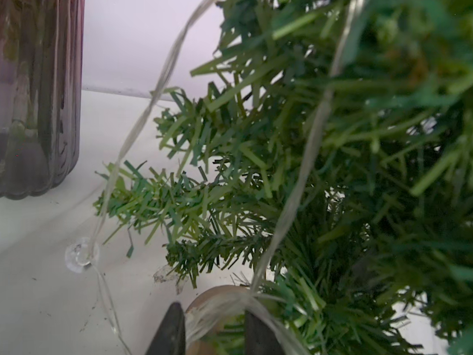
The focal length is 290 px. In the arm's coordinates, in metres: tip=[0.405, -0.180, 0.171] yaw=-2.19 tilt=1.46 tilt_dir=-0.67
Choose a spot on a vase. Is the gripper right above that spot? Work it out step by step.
Vase: pixel (9, 132)
Where the gripper would land: (220, 317)
Offset right in the image: about -0.137 m
Offset up in the image: about 0.135 m
Image right, in the arm's axes = (cos(yaw), sin(yaw)) = (cos(-2.19), sin(-2.19)) = (-0.580, -0.814)
Image up, in the arm's axes = (-sin(yaw), cos(yaw)) = (0.814, -0.580)
Move = offset right * image right + offset up * image up = -0.137 * (-0.580, -0.814) + 0.135 * (0.814, -0.580) = (0.189, 0.033) m
Target = tip + move = (0.405, -0.180) + (0.189, 0.033) = (0.594, -0.147) m
Distance to move = sqrt(0.189^2 + 0.033^2) = 0.192 m
Lined up (within 0.02 m)? 0.192 >= 0.02, so no
